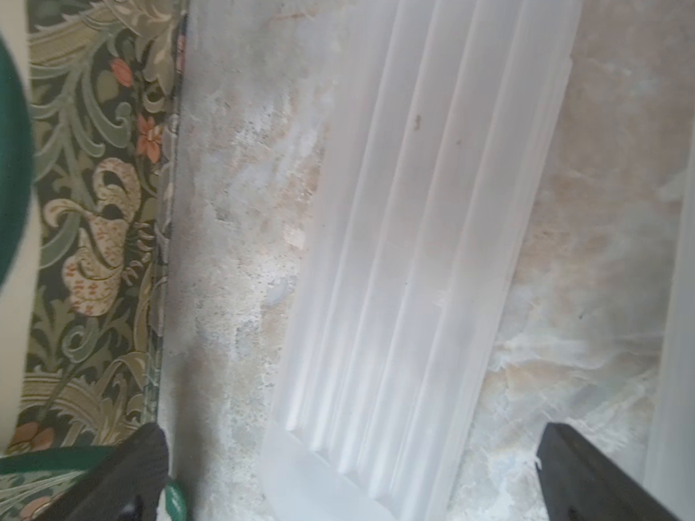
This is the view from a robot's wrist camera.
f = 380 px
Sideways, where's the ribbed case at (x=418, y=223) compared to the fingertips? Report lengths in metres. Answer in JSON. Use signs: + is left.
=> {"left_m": -0.024}
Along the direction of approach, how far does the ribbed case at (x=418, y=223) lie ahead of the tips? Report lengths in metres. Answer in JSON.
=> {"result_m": 0.070}
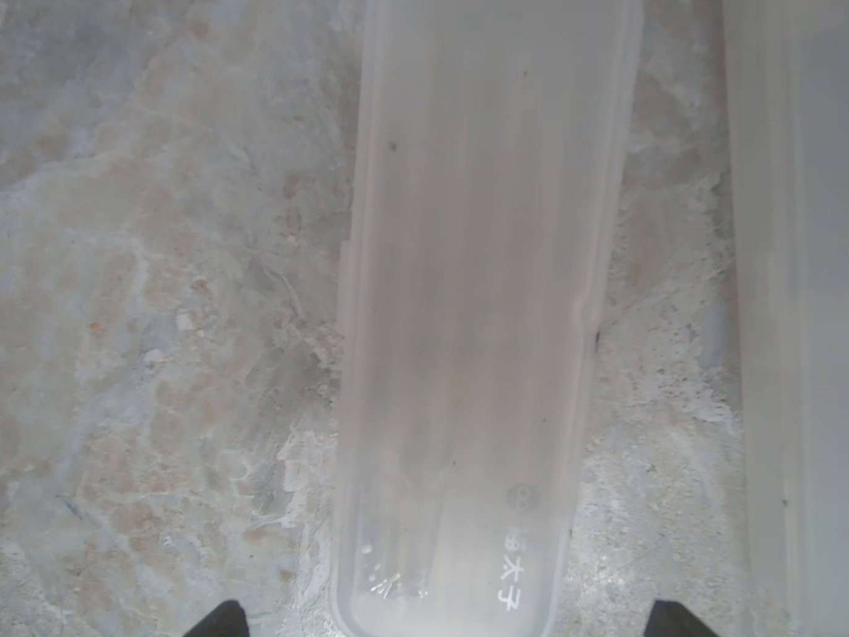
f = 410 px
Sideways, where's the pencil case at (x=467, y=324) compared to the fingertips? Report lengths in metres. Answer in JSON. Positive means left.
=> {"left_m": -0.006}
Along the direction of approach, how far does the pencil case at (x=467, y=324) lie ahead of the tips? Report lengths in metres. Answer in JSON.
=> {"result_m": 0.070}
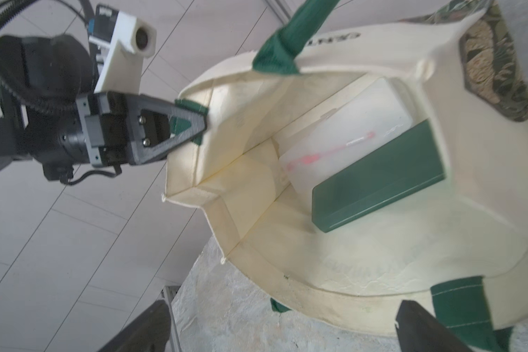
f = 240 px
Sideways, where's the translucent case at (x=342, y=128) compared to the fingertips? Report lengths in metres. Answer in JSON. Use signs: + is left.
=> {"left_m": -0.074}
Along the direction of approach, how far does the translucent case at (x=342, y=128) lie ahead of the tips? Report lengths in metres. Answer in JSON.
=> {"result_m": 0.241}
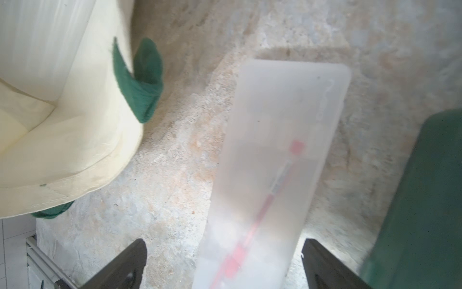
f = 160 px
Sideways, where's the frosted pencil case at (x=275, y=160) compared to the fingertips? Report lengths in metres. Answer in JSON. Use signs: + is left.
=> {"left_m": -0.039}
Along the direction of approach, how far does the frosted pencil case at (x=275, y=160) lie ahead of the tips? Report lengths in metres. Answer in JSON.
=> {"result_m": 0.051}
